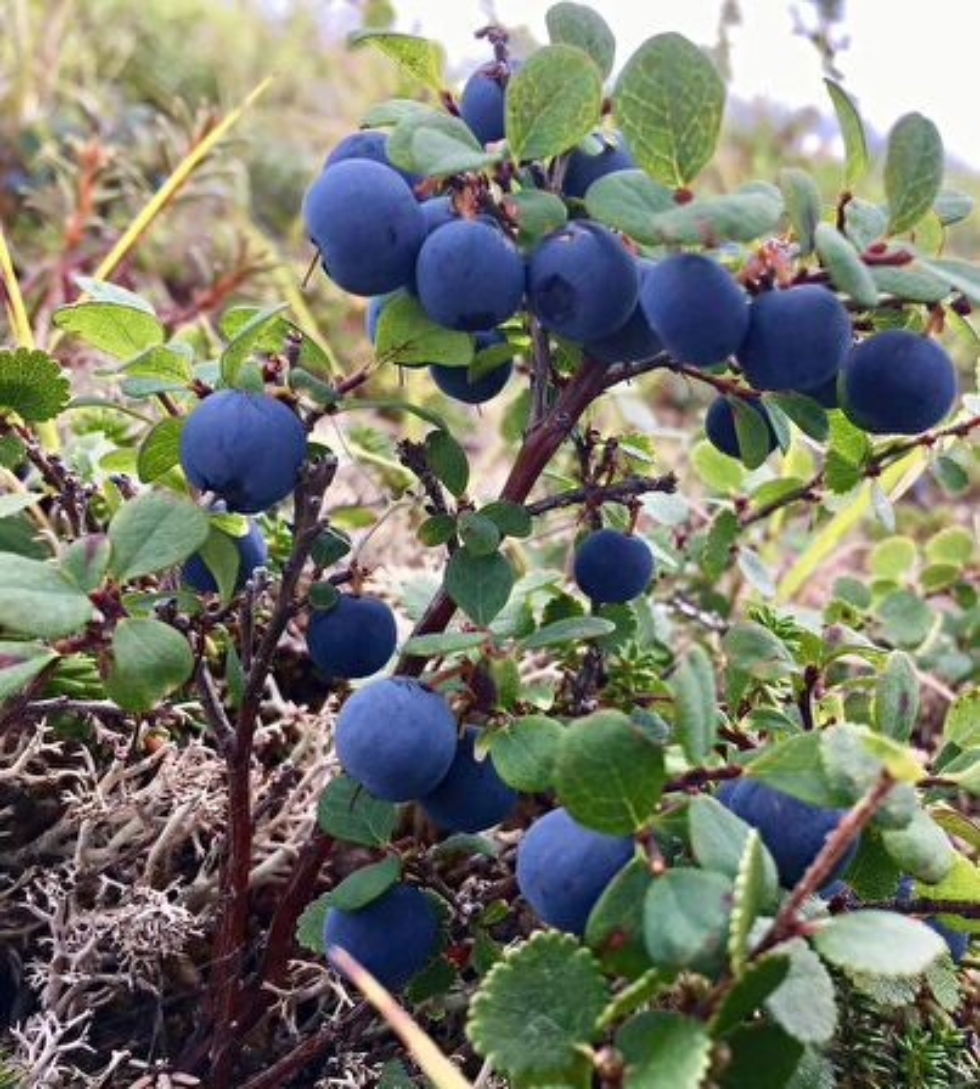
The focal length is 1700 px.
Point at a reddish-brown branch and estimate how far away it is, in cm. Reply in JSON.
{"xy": [524, 477], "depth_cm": 14.6}
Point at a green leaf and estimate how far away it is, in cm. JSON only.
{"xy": [696, 217], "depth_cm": 11.6}
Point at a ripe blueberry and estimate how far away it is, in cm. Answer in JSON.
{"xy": [363, 224], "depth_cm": 12.6}
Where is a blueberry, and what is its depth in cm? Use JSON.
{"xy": [786, 827], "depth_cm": 12.2}
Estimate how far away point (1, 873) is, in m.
0.17
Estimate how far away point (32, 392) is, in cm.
14.2
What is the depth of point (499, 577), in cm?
13.9
